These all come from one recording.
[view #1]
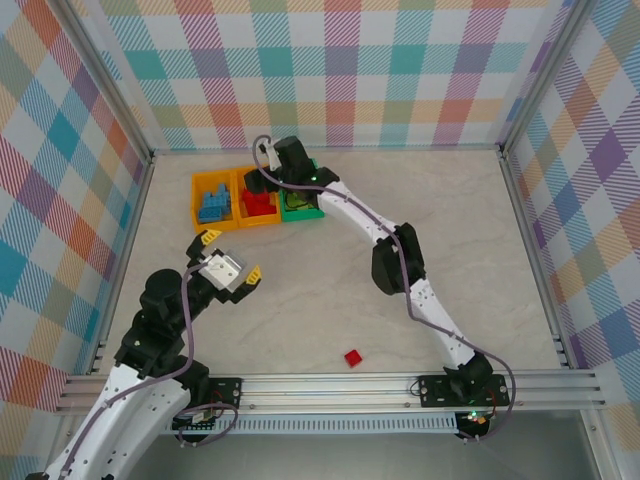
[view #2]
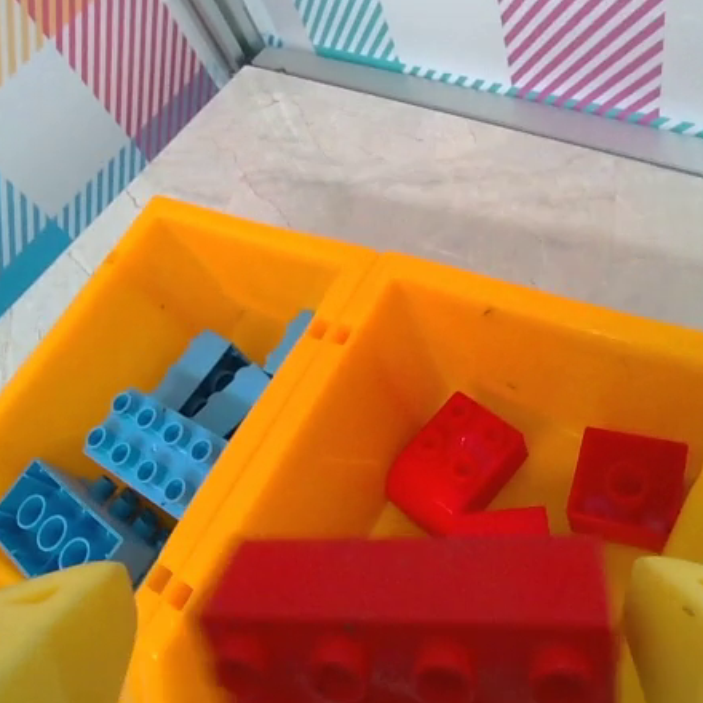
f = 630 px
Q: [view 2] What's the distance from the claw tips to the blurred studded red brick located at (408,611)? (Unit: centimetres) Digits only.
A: 0.7
